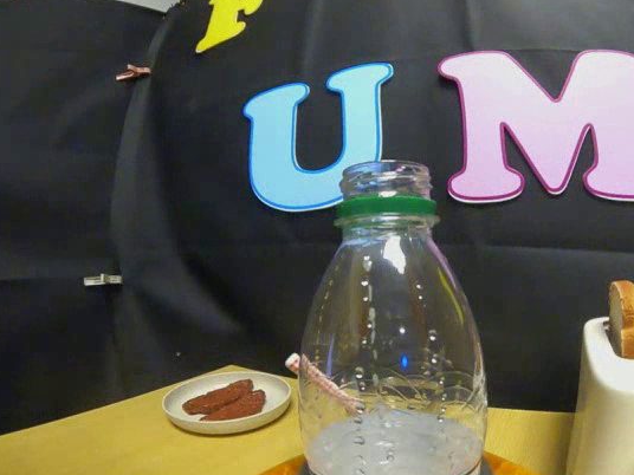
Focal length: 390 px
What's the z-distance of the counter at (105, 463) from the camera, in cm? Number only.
34.9

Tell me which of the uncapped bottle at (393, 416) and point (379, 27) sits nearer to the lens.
uncapped bottle at (393, 416)

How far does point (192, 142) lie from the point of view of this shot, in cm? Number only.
88.7

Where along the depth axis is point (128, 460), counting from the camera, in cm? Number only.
36.3

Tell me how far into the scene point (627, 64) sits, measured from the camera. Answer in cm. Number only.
38.8

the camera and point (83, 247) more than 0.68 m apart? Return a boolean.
true

